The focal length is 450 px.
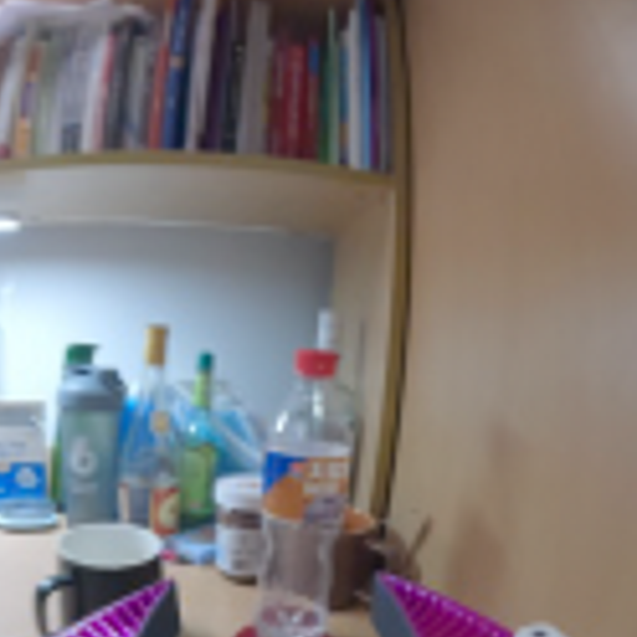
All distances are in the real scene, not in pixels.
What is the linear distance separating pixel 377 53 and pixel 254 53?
0.163m

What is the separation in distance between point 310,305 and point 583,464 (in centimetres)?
71.1

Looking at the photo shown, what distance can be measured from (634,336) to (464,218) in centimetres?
22.3

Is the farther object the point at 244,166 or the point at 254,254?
the point at 254,254

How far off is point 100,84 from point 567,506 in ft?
2.213

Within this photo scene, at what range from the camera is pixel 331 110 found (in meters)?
0.554

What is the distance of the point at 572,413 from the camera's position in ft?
0.804

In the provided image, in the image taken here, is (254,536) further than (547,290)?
Yes

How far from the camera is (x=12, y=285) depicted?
2.454ft

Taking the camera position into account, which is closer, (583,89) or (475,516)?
(583,89)

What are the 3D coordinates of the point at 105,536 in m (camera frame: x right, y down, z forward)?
(-0.178, 0.176, 0.311)

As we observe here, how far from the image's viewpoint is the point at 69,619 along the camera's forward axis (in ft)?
0.840

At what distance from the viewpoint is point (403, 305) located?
504 millimetres

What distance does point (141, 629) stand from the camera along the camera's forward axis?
0.093 metres

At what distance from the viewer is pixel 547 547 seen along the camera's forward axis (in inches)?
9.36

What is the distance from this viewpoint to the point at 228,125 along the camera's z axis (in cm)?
50.7

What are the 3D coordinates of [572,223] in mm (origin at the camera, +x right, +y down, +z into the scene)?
(169, -71, 260)

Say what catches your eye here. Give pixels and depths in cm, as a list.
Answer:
- mug (100, 588): 25.3 cm
- bottle (305, 506): 29.1 cm
